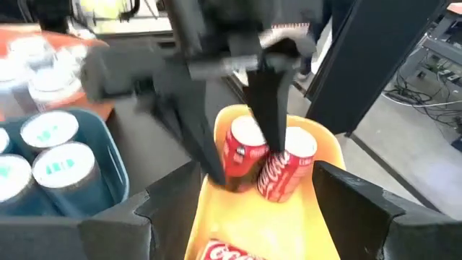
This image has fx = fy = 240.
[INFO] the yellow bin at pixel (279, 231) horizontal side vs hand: Right
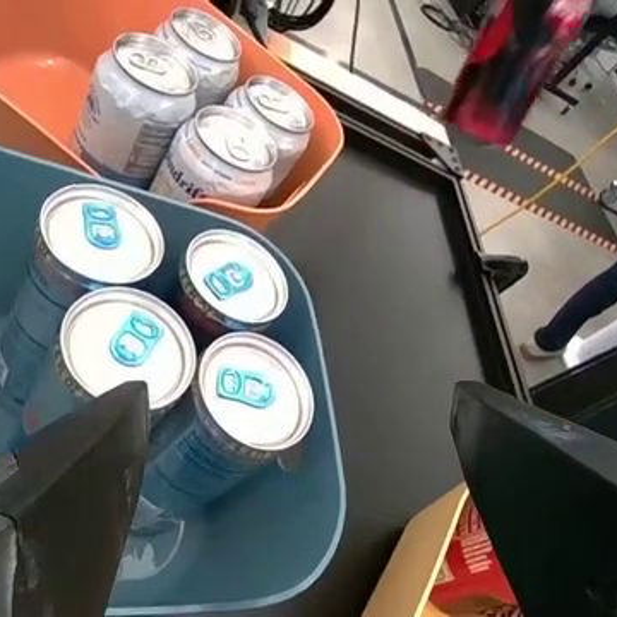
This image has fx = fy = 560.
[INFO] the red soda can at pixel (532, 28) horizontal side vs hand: Right
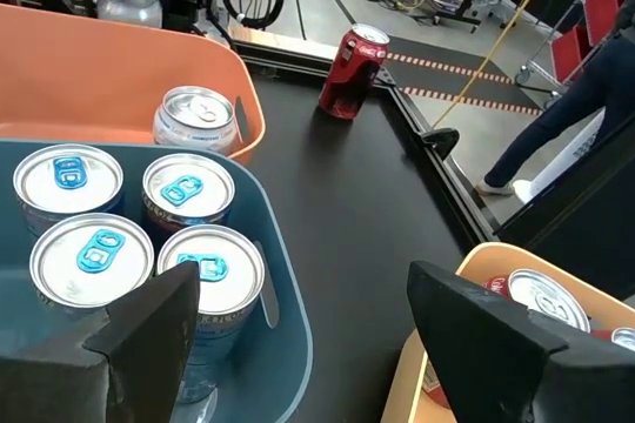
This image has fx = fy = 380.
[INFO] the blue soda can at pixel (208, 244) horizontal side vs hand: Left
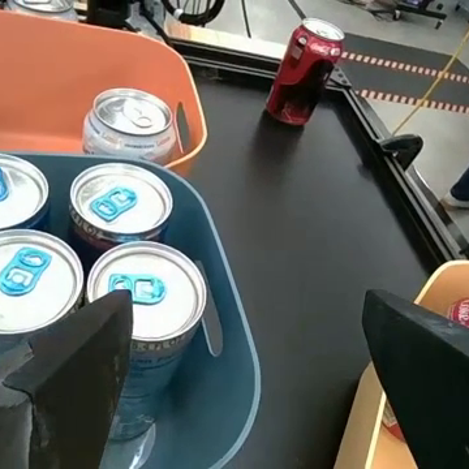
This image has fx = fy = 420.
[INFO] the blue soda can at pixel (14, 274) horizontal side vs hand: Left
